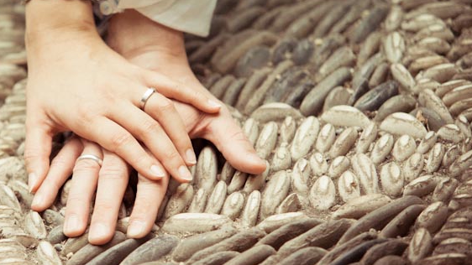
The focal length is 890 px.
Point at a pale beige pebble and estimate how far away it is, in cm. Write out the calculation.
Pixel: (194, 222)
Edge pixels: (162, 225), (229, 220)
Apparent size = √((229 − 162)² + (225 − 220)²) = 67 px
Actual size ≈ 5.3 cm
Depth = focal length × actual size ÷ apparent size = 890 × 5.3 ÷ 67 = 70.4 cm
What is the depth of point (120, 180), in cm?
70.8
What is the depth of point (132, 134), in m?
0.726
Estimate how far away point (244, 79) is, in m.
0.828
